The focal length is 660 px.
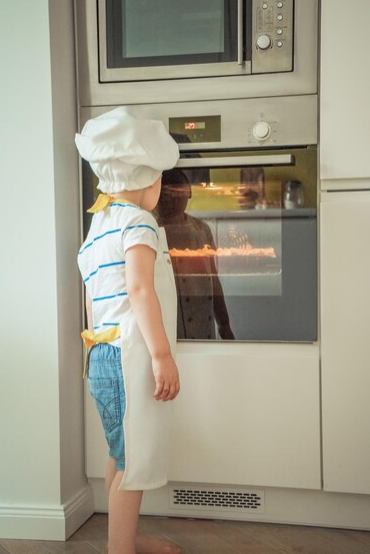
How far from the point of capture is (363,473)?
6.17ft

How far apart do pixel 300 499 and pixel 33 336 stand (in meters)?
0.93

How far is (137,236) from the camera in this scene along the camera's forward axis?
5.04 ft

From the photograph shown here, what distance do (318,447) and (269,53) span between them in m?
1.16

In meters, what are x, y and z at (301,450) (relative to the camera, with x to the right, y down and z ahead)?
(0.34, 0.51, 1.92)

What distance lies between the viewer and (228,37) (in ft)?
6.39

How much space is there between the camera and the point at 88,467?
2.07m

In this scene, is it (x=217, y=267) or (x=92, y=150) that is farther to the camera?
(x=217, y=267)

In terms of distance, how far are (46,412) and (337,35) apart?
136cm

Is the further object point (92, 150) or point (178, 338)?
point (178, 338)

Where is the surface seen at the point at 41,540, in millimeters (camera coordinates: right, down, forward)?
(-419, 770, 1912)

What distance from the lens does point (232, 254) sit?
197 centimetres

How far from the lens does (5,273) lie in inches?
76.1

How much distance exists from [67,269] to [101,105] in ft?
1.69

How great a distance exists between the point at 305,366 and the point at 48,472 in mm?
812

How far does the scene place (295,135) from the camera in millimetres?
1923

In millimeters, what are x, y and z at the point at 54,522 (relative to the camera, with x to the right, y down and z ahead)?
(-380, 716, 1908)

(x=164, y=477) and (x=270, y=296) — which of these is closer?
(x=164, y=477)

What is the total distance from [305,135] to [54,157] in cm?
73

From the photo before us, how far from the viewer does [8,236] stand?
1928 mm

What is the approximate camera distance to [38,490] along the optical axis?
1935 mm
